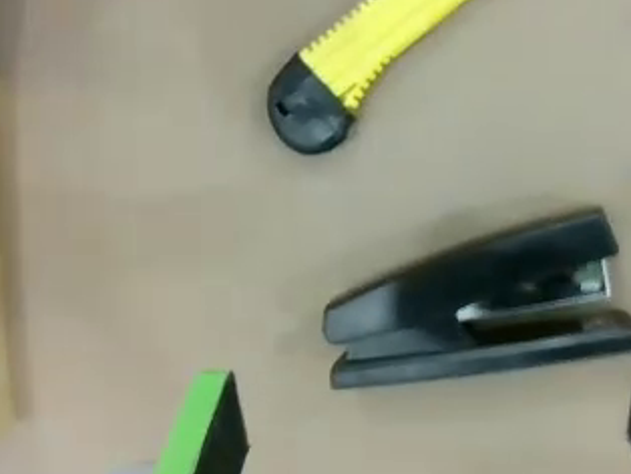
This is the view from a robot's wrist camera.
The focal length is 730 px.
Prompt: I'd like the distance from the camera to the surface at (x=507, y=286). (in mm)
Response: 257

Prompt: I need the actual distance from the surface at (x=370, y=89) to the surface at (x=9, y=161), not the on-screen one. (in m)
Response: 0.184

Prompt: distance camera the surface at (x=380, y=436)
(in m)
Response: 0.308

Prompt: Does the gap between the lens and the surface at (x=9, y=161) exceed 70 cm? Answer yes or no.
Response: no

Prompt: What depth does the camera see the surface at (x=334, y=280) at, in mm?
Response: 302

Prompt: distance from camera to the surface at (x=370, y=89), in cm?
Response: 28.4

